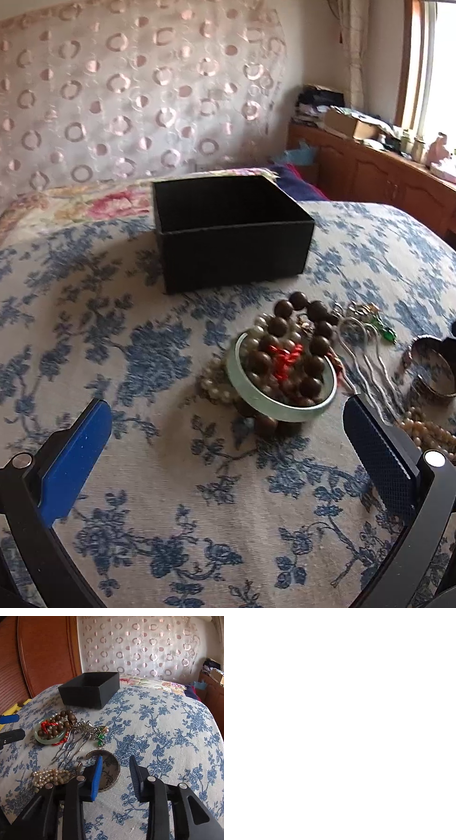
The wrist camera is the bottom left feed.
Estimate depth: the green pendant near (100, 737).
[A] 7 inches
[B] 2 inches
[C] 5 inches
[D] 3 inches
A
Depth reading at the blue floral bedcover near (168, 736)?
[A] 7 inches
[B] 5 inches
A
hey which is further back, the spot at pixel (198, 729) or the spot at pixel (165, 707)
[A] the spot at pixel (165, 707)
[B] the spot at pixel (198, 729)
A
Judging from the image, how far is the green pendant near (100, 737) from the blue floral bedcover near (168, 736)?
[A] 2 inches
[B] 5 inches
B
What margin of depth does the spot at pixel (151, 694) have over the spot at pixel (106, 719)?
3 inches
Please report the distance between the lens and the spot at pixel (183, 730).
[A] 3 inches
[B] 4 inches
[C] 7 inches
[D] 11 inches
C
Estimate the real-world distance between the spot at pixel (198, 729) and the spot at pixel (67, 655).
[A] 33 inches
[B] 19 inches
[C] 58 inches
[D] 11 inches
C
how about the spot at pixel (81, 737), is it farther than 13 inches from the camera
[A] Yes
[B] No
B
